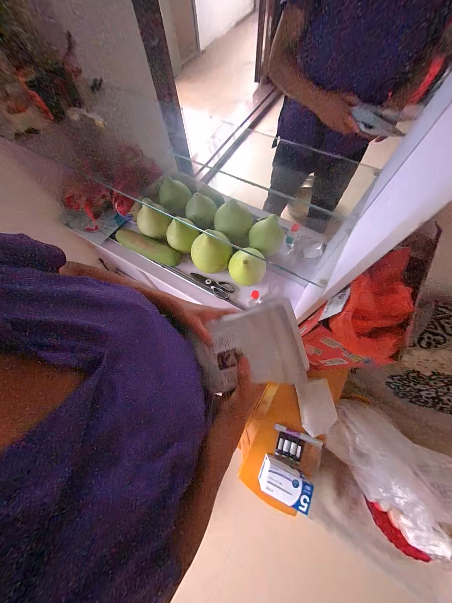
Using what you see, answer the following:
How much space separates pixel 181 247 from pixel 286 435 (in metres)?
0.81

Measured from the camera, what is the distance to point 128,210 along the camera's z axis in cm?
87.9

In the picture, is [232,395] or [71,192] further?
[71,192]

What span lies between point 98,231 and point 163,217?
13.48 inches

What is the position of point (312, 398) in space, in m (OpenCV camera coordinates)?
(0.290, 0.328, 0.662)

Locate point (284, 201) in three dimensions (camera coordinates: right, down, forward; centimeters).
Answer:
(37.0, -62.7, 123.8)

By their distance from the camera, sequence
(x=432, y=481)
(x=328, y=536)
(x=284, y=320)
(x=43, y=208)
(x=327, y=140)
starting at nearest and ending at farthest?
(x=284, y=320) < (x=432, y=481) < (x=327, y=140) < (x=43, y=208) < (x=328, y=536)

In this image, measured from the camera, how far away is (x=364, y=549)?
2.265 feet

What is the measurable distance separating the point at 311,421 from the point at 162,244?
0.90 meters

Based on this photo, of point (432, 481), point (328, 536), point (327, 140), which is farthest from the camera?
point (328, 536)

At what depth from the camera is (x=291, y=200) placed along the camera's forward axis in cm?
122.5

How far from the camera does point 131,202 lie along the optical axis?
0.85 metres

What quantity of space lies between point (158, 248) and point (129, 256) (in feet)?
0.60

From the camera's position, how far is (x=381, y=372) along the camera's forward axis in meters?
0.68

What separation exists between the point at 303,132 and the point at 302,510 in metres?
1.28

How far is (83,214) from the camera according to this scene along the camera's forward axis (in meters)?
0.93

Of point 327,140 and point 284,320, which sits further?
point 327,140

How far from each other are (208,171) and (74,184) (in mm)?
1607

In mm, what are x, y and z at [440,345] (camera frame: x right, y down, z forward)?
(539, 111, 493)

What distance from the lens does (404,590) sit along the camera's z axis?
2.321 feet

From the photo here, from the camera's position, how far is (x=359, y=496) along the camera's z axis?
0.74 m

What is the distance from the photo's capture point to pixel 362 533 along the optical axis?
0.69m

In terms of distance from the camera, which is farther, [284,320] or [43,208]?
[43,208]
